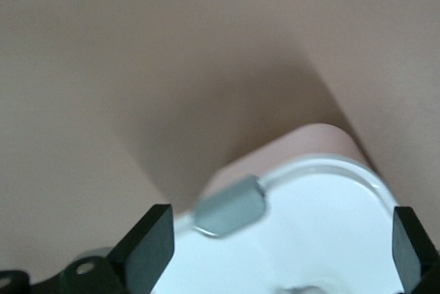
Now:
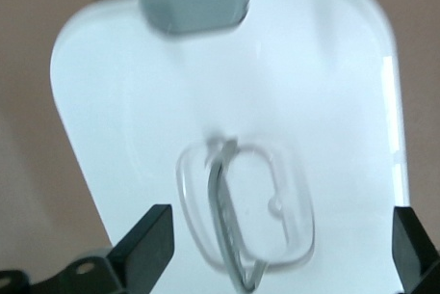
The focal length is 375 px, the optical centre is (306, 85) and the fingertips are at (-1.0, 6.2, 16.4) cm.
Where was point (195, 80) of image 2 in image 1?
[250, 257]
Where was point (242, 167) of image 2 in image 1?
out of view
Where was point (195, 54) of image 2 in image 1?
[244, 241]
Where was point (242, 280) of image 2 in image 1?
out of view
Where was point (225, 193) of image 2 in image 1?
out of view
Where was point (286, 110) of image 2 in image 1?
[323, 256]
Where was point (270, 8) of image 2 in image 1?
[284, 195]
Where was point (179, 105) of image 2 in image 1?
[245, 277]
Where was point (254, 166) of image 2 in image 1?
out of view
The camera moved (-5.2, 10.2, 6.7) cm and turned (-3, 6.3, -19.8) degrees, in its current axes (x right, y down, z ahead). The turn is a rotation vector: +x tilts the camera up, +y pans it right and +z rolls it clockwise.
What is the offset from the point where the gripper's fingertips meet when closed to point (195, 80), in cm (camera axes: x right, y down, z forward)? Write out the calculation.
Same point in image 1: (250, 257)
Lens distortion: small
Without the rotation = (250, 257) rotated by (3, -6.3, 19.8) degrees = (157, 203)
Parallax in y = 203 - 80 = 123 px
Pixels from centre = 203 - 85 = 118 px
Depth = (focal length * move down - pixels from centre * move ahead) / parallax = (375 * 10.2 - 118 * 6.7) / 123 = (3825 - 790.6) / 123 = 3034.4 / 123 = 24.7 cm
Right of the camera = (x - centre x) * depth / focal length = (195 - 306) * 24.7 / 375 = -7.3 cm
Down from the camera = (y - centre y) * depth / focal length = (80 - 85) * 24.7 / 375 = -0.3 cm
Offset = (right, down, depth) - fingertips = (-7.3, -0.3, 24.7) - (-1.0, 6.2, 16.4) = (-6.3, -6.5, 8.3) cm
Is that point where the fingertips would close? no
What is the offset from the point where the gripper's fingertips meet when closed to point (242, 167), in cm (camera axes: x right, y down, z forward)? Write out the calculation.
Same point in image 1: out of view, so can't triangulate
Depth by eye ~ 27.0 cm
Right of the camera = (x - centre x) * depth / focal length = (242 - 306) * 27.0 / 375 = -4.6 cm
Down from the camera = (y - centre y) * depth / focal length = (167 - 85) * 27.0 / 375 = 5.9 cm
Offset = (right, down, depth) - fingertips = (-4.6, 5.9, 27.0) - (-1.0, 6.2, 16.4) = (-3.6, -0.3, 10.6) cm
Is that point where the fingertips would close? no
